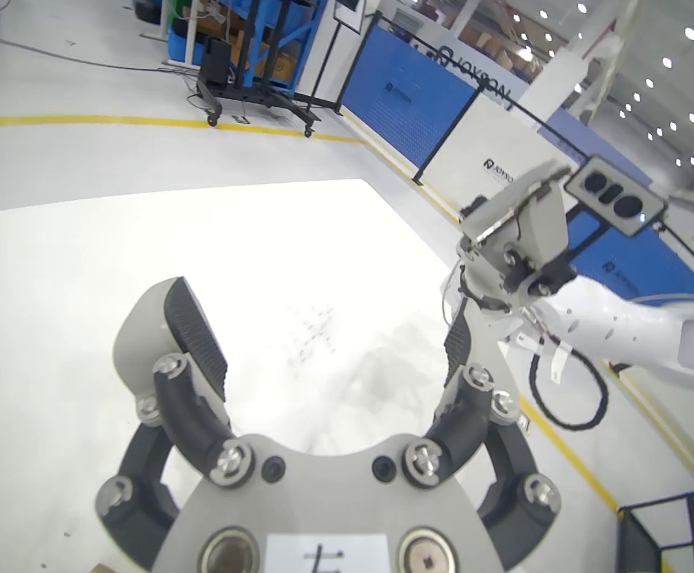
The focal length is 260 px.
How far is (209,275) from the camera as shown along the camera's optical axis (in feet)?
1.108

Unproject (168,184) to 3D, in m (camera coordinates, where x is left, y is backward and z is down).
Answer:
(0.935, -1.306, -0.537)

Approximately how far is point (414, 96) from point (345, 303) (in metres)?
3.163

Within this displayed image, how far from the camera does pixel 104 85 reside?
60.65 inches

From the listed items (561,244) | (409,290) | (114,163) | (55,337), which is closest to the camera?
(561,244)

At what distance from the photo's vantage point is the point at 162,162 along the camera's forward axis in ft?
4.512

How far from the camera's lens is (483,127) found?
99.78 inches

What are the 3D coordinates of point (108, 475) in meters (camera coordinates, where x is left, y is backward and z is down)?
(0.192, -0.186, 0.152)

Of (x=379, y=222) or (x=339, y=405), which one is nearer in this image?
(x=339, y=405)

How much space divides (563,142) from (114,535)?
3174 millimetres

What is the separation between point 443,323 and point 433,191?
9.680 feet

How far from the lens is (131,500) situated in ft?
0.203

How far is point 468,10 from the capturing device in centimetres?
402.0

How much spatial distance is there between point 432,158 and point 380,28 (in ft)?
4.781

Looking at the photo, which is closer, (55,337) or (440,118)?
(55,337)

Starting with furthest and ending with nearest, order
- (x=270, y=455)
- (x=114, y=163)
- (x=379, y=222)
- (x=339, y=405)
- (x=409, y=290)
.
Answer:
(x=114, y=163) > (x=379, y=222) > (x=409, y=290) > (x=339, y=405) > (x=270, y=455)

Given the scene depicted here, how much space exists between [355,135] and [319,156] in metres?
1.037

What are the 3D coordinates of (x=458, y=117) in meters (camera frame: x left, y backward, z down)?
(-1.117, -2.616, -1.691)

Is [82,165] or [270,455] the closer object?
[270,455]

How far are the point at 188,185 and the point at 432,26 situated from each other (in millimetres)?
4782

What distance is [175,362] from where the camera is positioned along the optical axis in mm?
79

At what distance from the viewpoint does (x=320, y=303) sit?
1.335ft

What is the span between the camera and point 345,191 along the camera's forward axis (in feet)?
2.175
